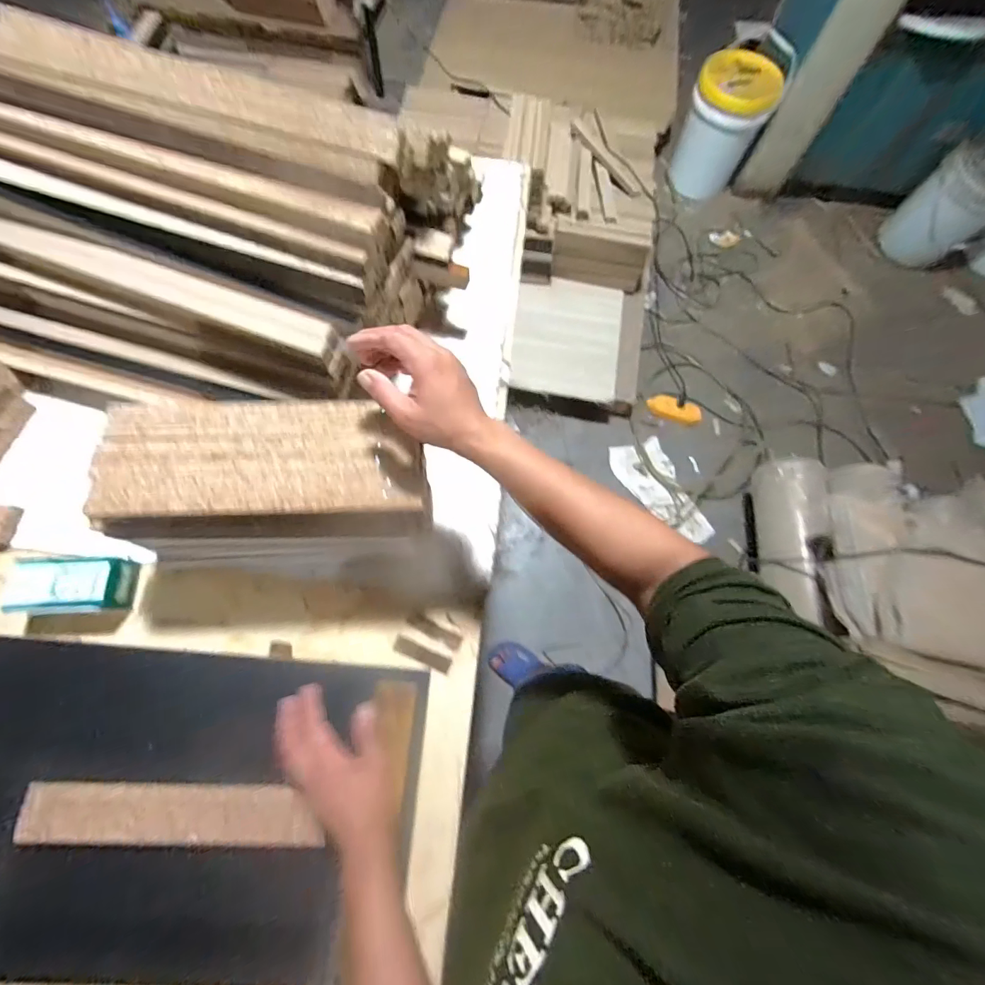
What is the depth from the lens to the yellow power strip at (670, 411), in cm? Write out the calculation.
Opposite edges: (645, 401), (702, 417)
True span parallel to the image plane ≈ 21.6 cm
Apparent span = √((702 - 645)² + (417 - 401)²) = 59 px
Focal length ≈ 430 px
Distance from the camera = focal length · true span / apparent span = 430 · 21.6 / 59 = 157.4 cm
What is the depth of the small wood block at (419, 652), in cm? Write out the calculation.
Opposite edges: (395, 641), (450, 667)
True span parallel to the image plane ≈ 7.6 cm
Apparent span = √((450 - 395)² + (667 - 641)²) = 61 px
Distance from the camera = focal length · true span / apparent span = 430 · 7.6 / 61 = 53.6 cm
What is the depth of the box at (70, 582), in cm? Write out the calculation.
Opposite edges: (4, 587), (138, 583)
True span parallel to the image plane ≈ 16.2 cm
Apparent span = √((138 - 4)² + (587 - 583)²) = 134 px
Distance from the camera = focal length · true span / apparent span = 430 · 16.2 / 134 = 52.0 cm
